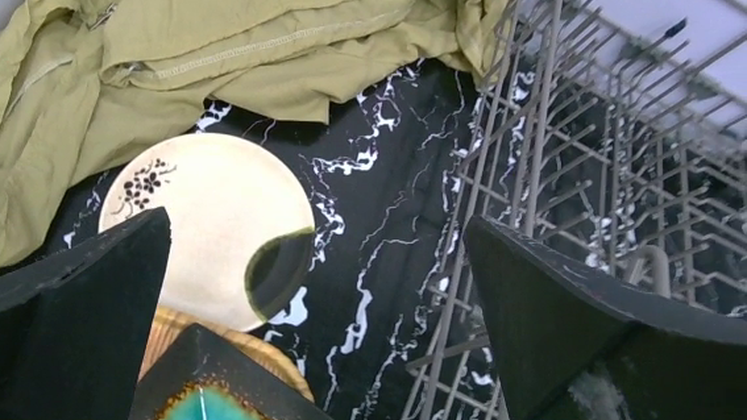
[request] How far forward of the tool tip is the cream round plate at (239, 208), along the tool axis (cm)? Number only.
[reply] 14.4
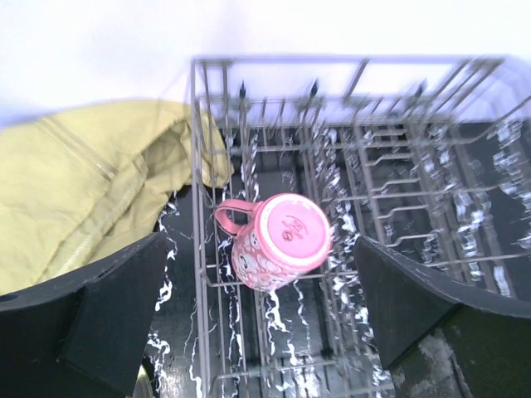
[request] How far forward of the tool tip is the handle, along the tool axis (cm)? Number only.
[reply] 15.8
